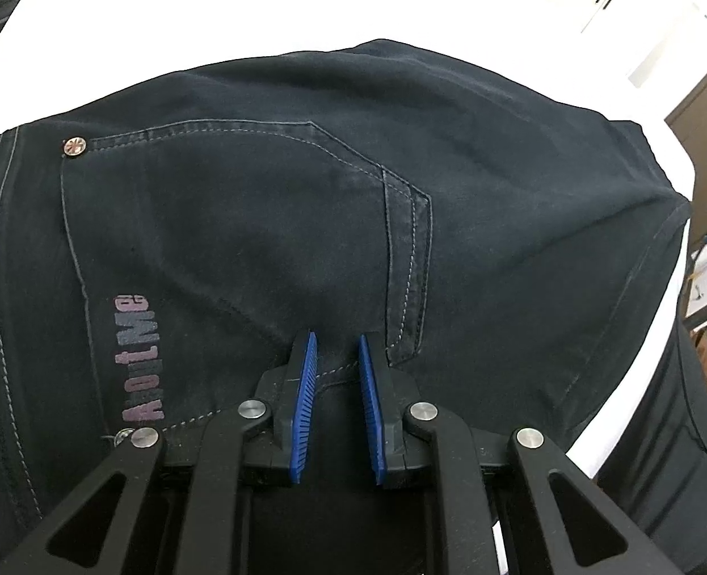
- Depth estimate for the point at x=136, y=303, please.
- The distance between the lens and the point at x=136, y=303 is 10.6 cm.
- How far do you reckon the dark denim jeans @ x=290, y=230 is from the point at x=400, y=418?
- Straight-line distance, the dark denim jeans @ x=290, y=230 to the point at x=400, y=418: 7.8 cm.
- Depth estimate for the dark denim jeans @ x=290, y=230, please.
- Looking through the camera, the dark denim jeans @ x=290, y=230 are about 12.8 cm away.
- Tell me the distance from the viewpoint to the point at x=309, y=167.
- The depth of the point at x=309, y=167 is 13.8 cm.
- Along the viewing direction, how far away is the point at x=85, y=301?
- The camera's distance to the point at x=85, y=301 comes out to 9.9 cm.
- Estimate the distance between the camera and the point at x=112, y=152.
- The range from the camera to the point at x=112, y=152 is 11.6 cm.
